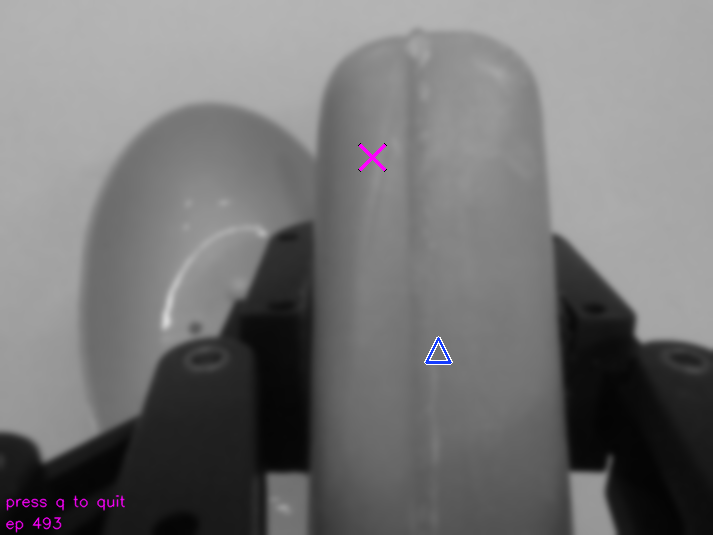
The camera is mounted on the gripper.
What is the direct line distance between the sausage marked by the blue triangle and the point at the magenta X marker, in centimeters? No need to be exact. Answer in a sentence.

The distance separating the sausage marked by the blue triangle and the point at the magenta X marker is roughly 3 cm.

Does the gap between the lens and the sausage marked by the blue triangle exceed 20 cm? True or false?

false

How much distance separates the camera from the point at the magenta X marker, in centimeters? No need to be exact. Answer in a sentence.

Along the camera's viewing axis, the point at the magenta X marker is 8 cm out.

